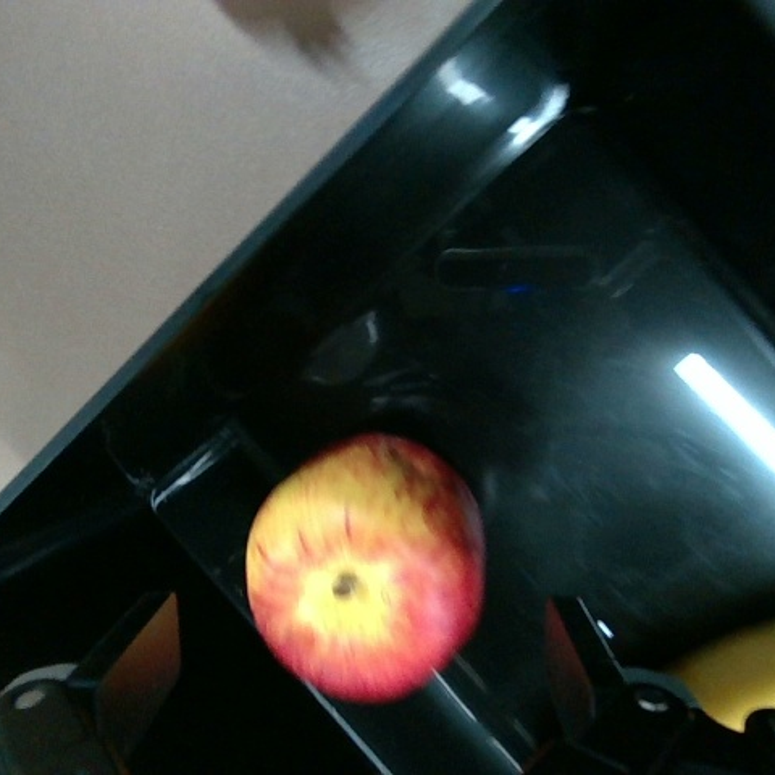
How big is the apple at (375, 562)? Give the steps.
Actual size ≈ 7.1 cm
Edge pixels: (274, 652), (464, 484)
Apparent size = √((464 - 274)² + (652 - 484)²) = 254 px
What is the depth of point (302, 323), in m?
0.204
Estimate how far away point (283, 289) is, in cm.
15.5
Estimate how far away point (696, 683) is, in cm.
20.1
